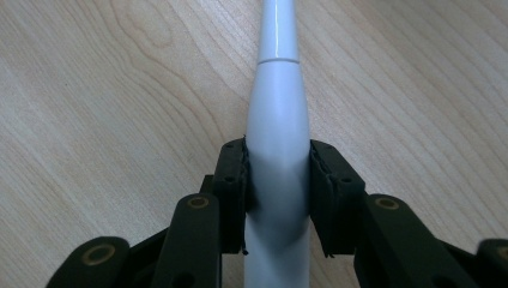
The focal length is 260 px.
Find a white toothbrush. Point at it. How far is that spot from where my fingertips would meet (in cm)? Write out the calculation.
Where the fingertips would meet: pixel (274, 159), depth ~ 11.2 cm
White toothbrush: pixel (277, 126), depth ~ 8.3 cm
Ahead = object depth - fingertip depth = 8.3 - 11.2 = -2.9 cm
Right of the fingertips ~ -0.1 cm
Down from the fingertips ~ -1.2 cm
Distance = sqrt(ahead**2 + right**2 + down**2) = sqrt((-2.9)**2 + (-0.1)**2 + (-1.2)**2) = 3.1 cm
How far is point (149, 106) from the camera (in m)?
0.111
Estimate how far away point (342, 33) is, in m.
0.108
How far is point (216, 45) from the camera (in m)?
0.110
